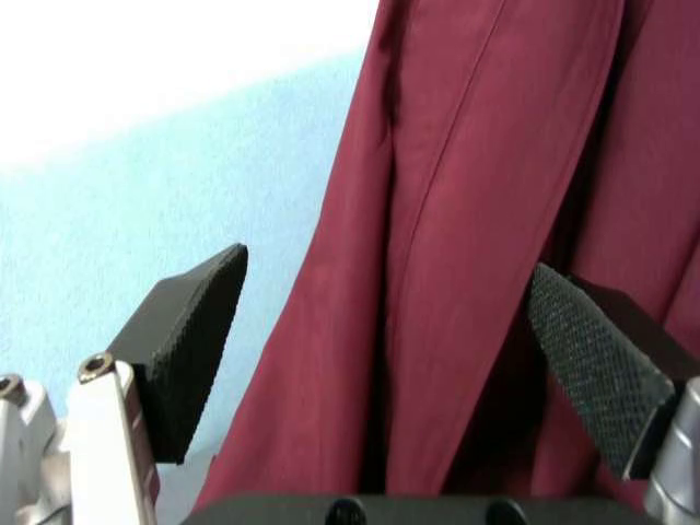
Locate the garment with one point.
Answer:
(470,219)

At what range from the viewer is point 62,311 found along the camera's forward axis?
0.424m

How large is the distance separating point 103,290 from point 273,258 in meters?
0.211

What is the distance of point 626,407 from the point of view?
83 mm

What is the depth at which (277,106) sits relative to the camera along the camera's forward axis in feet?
1.576

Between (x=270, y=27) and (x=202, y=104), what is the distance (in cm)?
12.2

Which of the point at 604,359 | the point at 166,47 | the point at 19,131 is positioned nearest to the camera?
the point at 604,359

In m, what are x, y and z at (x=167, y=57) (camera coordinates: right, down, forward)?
(-0.275, -0.239, 0.541)

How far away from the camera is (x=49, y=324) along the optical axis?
0.421 meters

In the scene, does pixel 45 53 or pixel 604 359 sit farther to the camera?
pixel 45 53

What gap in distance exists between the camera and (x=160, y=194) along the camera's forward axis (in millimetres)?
445

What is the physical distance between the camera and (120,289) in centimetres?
44.2

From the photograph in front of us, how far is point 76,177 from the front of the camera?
41.3 cm

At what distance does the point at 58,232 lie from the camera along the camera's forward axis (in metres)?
0.413

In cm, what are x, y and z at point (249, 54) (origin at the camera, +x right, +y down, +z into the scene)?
(-12.9, -20.8, 46.7)

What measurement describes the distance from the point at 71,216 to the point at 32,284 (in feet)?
0.241
